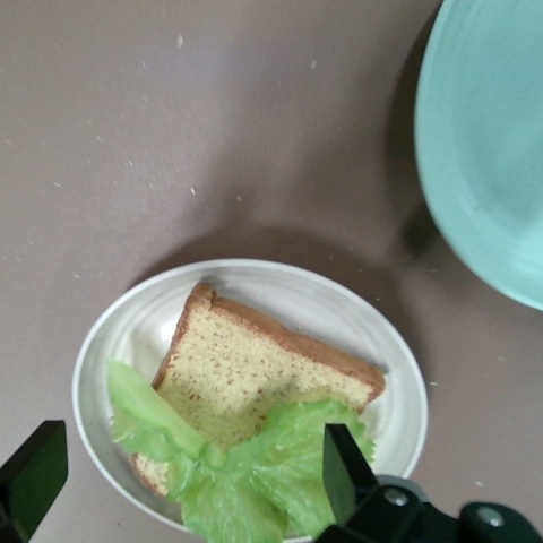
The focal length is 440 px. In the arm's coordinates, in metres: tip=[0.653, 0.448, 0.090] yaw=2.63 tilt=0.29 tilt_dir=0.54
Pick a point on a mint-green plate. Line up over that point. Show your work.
Mint-green plate: pixel (501, 110)
Going straight down, the gripper lands at: (227, 335)
Gap right in the picture ≈ 0.122 m
Gap up in the picture ≈ 0.112 m
Picture right, in the arm's axes = (cos(yaw), sin(yaw)) = (cos(2.63), sin(2.63)) = (-0.872, 0.490)
Picture up, in the arm's axes = (-sin(yaw), cos(yaw)) = (-0.490, -0.872)
Move = gap right × picture right + gap up × picture up = 0.122 × (-0.872, 0.490) + 0.112 × (-0.490, -0.872) = (-0.161, -0.038) m
New position = tip + move = (0.653, 0.448) + (-0.161, -0.038) = (0.492, 0.410) m
Distance to move = √((-0.161)² + (-0.038)²) = 0.165 m
Already lined up (within 0.02 m)? 0.165 ≥ 0.02, so no
